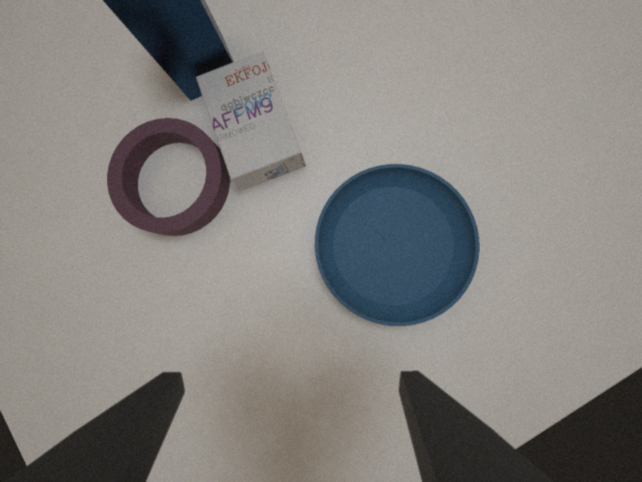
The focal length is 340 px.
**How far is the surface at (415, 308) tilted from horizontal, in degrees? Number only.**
40

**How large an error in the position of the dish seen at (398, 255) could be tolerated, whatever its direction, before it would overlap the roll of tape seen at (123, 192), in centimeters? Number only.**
9.0

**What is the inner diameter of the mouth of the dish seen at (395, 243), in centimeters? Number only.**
12.8

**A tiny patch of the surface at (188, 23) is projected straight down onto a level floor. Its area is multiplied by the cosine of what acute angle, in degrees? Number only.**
90

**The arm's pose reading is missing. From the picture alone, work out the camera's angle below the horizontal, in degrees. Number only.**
83

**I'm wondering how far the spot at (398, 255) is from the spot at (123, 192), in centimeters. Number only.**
24.5

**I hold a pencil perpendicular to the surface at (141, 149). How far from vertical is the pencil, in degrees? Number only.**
90

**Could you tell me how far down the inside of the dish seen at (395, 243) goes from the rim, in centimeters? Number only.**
1.7

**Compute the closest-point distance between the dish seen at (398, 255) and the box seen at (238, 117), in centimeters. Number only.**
3.9

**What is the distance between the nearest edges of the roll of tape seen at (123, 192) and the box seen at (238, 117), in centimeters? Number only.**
0.6

